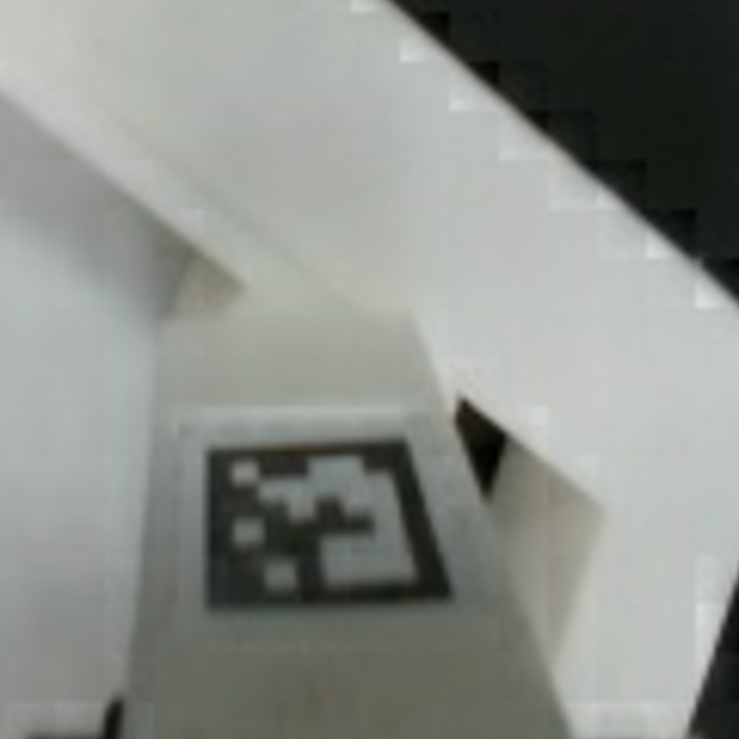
Which sits closer to the camera, the point at x=83, y=729 or the point at x=280, y=458, in this frame?
point at x=280, y=458

What's the depth of the point at x=274, y=434 in this frame? [centimeters] Leave out the unit.
8.8

What distance is the point at x=446, y=237 from the camera at? [centimeters] Leave out the unit.
12.2

How much distance separates the camera from the point at x=569, y=477? [centimeters] Leave out the unit.
13.1

Estimate how far from the lens the point at x=9, y=347 is. [centimeters] Leave out the unit.
14.1

How much distance separates the camera from the point at x=612, y=575? [centimeters] Leave out the unit.
13.5

